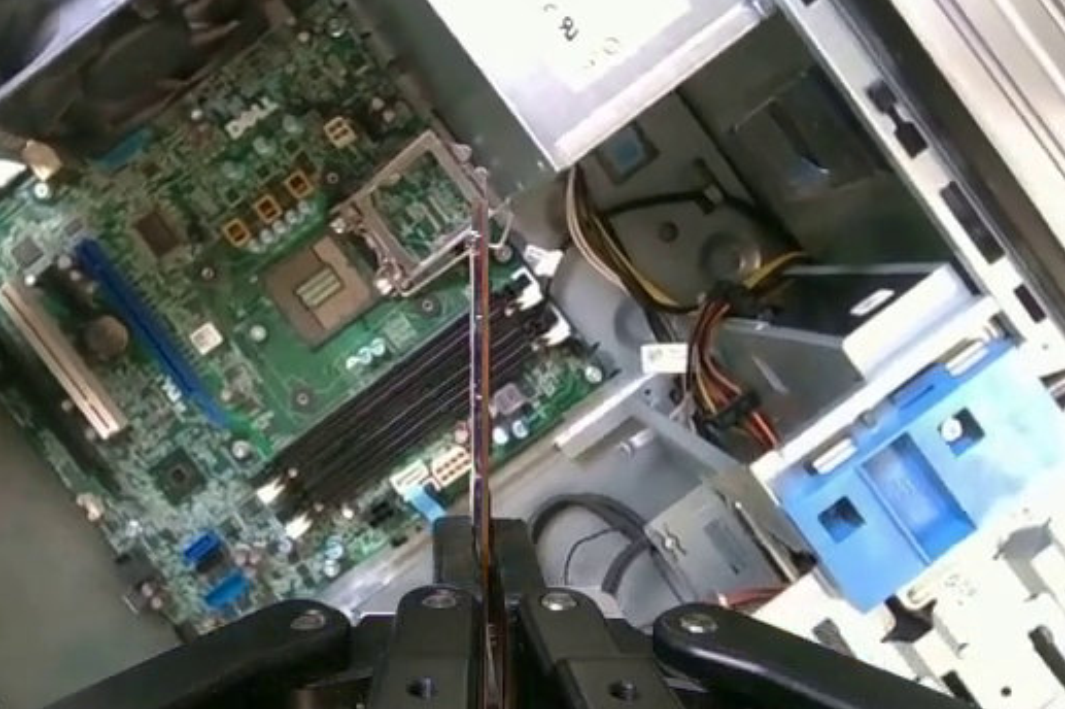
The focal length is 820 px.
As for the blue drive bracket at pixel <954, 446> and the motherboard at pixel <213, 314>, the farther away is the motherboard.
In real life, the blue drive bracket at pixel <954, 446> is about 8.2 centimetres long.
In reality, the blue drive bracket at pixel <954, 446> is 4.4 centimetres wide.
